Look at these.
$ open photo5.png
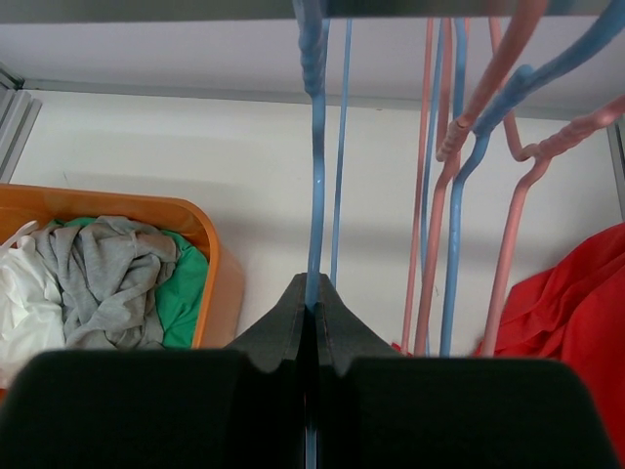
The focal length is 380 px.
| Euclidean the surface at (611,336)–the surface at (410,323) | 21.7 cm |
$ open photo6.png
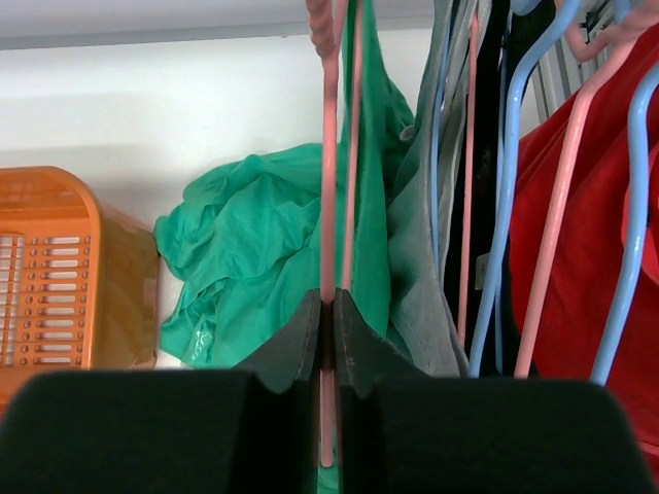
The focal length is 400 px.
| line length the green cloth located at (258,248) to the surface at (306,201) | 8.1 cm |
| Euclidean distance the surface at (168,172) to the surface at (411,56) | 37.9 cm |
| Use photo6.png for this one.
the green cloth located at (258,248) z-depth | 48.5 cm |
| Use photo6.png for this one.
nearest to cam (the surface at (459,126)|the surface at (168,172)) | The surface at (459,126) |
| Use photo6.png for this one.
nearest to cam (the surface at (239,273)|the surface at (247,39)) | The surface at (239,273) |
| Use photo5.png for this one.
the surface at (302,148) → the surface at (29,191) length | 37.2 cm |
